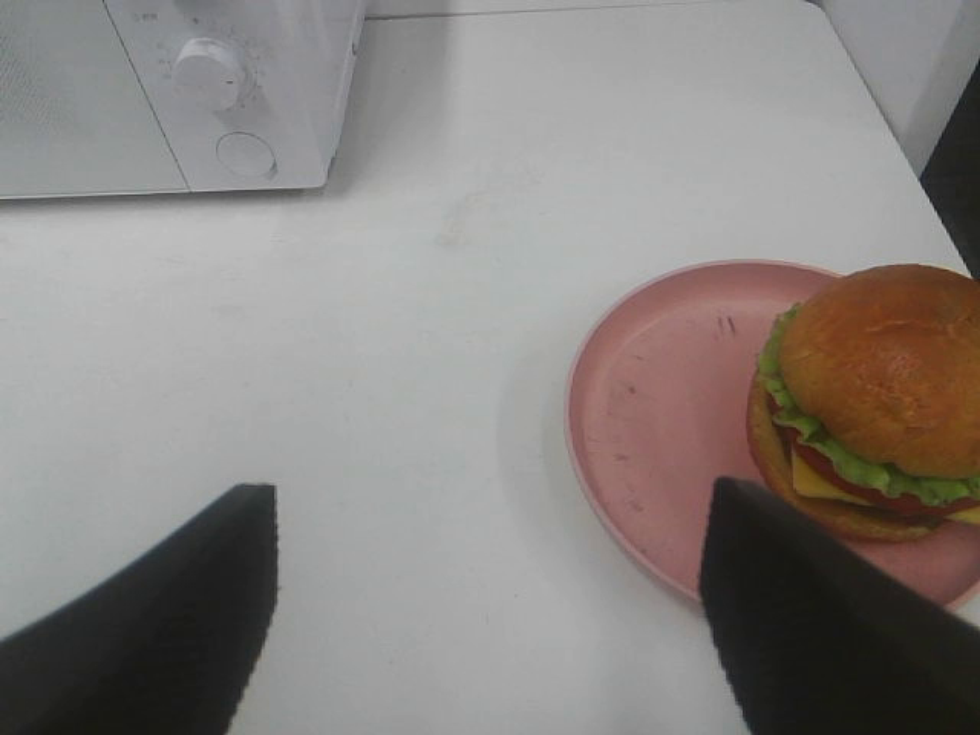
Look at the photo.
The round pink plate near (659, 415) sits 30 cm from the gripper's fingertips.
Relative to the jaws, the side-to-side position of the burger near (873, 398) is 15 cm to the right.
